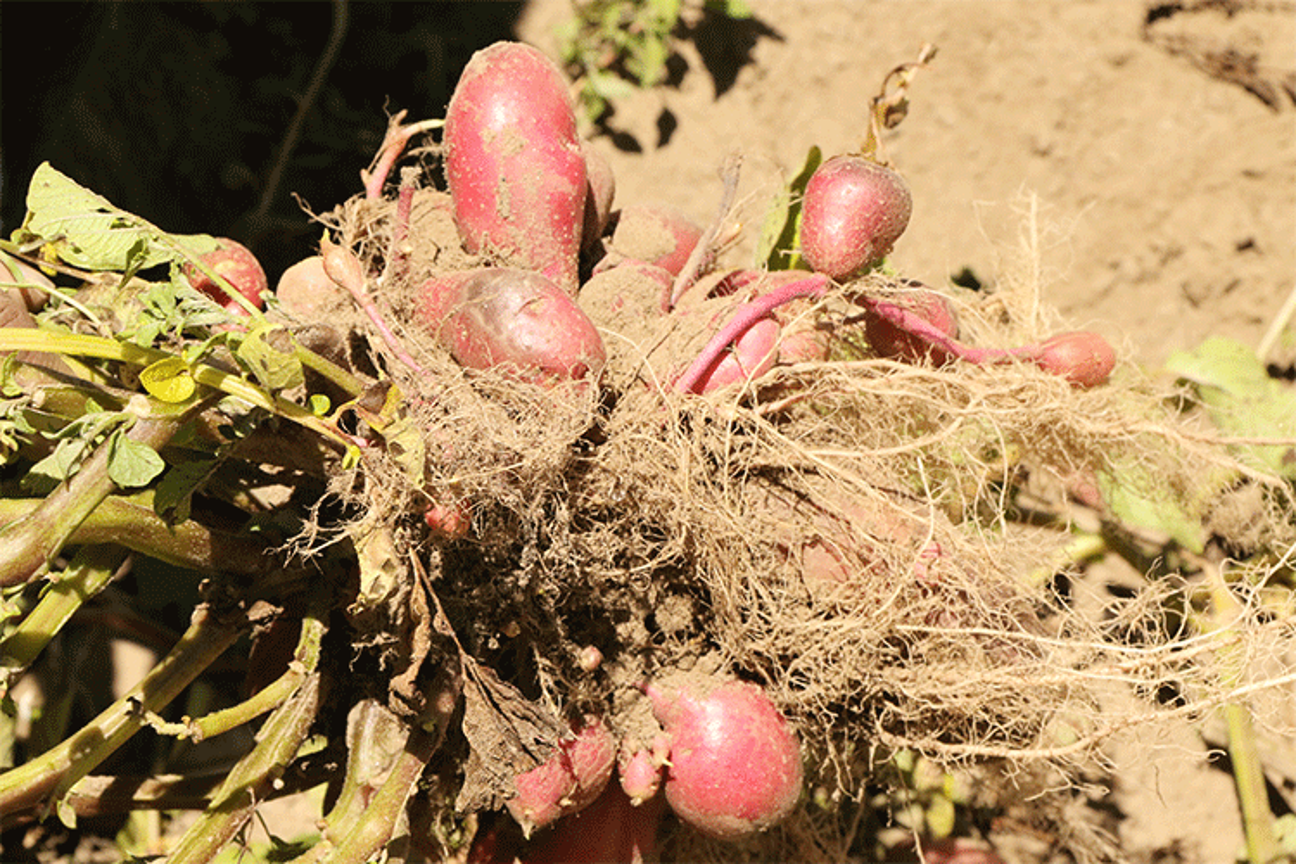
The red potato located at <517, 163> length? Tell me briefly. Best guess, 10.0 centimeters.
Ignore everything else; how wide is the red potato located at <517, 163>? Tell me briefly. Looks like 6.0 centimeters.
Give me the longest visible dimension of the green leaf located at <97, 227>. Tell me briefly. Approximately 7.0 centimeters.
